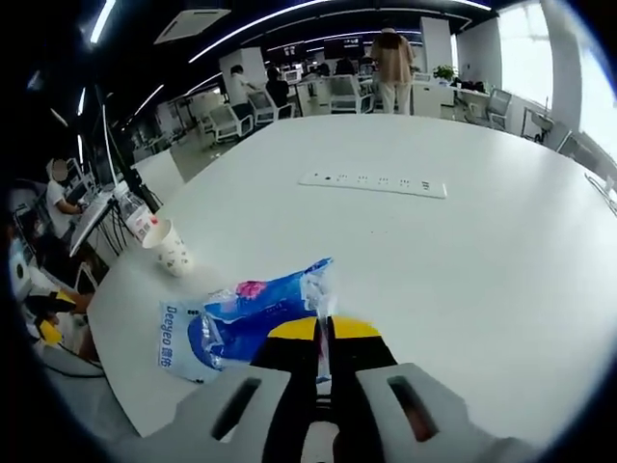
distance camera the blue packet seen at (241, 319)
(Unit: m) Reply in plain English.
The camera sees the blue packet seen at (241, 319) at a depth of 0.134 m.
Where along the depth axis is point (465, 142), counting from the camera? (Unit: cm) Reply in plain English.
The distance from the camera to point (465, 142) is 47.2 cm.
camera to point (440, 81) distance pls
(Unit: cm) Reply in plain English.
Point (440, 81) has a depth from the camera of 204.3 cm.
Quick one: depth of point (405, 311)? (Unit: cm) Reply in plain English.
Point (405, 311) appears at a camera distance of 19.0 cm.
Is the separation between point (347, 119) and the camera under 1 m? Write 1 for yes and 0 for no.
1
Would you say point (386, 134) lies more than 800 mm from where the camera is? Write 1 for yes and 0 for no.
0
